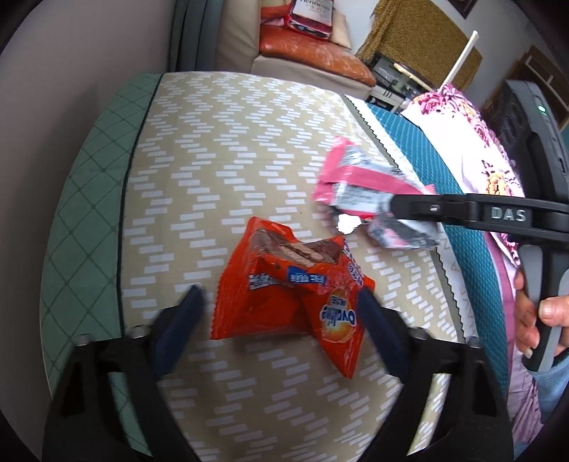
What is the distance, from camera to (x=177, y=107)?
18.9cm

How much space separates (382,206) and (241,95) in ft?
0.679

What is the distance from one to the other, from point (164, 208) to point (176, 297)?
0.063 m

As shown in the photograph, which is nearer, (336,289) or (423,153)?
(336,289)

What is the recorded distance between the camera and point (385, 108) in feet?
4.172

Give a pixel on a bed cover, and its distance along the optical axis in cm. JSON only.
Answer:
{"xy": [221, 150], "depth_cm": 17.5}

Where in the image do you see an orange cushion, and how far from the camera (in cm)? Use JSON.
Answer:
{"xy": [313, 54], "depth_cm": 74.1}

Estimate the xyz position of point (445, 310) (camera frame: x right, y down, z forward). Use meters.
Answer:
(0.176, 0.083, 0.169)

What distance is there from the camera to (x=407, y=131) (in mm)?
343

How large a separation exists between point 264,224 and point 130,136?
16.0cm

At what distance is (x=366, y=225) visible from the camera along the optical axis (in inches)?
7.24

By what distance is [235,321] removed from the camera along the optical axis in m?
0.089

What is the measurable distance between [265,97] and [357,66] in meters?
0.987

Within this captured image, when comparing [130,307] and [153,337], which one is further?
[130,307]

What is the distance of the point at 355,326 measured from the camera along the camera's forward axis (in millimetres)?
97

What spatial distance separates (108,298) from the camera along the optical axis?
9.9 cm

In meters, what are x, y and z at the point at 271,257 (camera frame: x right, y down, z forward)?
(-0.003, 0.011, 0.094)

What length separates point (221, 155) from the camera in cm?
17.2
